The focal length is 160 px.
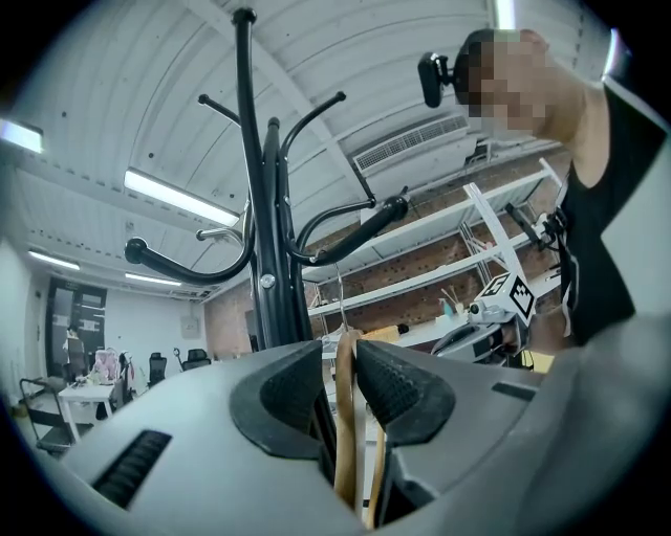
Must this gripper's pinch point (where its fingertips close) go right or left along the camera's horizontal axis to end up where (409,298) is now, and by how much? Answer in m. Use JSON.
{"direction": "right", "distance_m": 0.807}

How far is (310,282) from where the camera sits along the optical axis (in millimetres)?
2106

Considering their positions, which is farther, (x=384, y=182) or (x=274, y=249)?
(x=384, y=182)

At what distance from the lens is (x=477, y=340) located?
0.521ft

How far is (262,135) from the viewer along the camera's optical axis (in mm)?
1114

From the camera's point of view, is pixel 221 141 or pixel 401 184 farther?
pixel 401 184

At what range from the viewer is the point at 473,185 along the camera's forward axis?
3.216ft

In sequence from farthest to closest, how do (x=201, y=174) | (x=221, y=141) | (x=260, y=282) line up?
(x=201, y=174)
(x=221, y=141)
(x=260, y=282)

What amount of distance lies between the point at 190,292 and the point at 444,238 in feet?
19.357

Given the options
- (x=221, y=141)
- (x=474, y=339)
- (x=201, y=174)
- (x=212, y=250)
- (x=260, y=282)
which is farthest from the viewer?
(x=212, y=250)

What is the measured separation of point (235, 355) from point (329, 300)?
2.807m

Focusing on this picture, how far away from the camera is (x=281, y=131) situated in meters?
1.136

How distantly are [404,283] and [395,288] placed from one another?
0.075 m

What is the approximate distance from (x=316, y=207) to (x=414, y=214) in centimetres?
136.4

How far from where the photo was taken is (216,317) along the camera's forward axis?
141.21 inches

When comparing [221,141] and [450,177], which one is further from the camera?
[450,177]

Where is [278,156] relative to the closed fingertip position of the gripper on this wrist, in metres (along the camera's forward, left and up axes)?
(0.092, 0.096, 0.218)

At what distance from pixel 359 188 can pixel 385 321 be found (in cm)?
161.9

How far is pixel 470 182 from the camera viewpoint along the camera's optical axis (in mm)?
1517

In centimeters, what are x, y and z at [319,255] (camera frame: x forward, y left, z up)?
(14.2, 1.6, 0.9)

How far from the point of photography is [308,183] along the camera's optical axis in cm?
180.7

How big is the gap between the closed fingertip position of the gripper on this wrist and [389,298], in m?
1.803

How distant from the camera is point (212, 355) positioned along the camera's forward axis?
3.473 meters

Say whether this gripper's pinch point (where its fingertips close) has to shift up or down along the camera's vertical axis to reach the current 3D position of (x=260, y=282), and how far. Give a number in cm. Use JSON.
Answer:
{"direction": "up", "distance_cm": 3.9}

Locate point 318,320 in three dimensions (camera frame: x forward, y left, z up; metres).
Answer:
(2.118, 0.259, -0.762)

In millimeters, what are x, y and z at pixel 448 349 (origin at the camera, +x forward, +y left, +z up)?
(179, -154, -116)

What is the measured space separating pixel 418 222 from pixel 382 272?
2.693 ft
